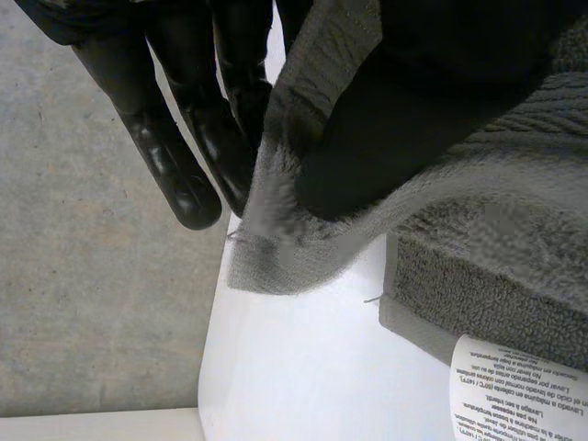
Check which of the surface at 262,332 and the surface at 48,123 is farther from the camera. surface at 48,123
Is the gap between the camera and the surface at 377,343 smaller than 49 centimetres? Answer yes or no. yes
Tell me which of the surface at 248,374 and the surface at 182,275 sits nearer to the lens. surface at 248,374
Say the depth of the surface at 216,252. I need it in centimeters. 55.4
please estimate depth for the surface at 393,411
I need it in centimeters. 18.3
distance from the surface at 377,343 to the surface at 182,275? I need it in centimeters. 39.9
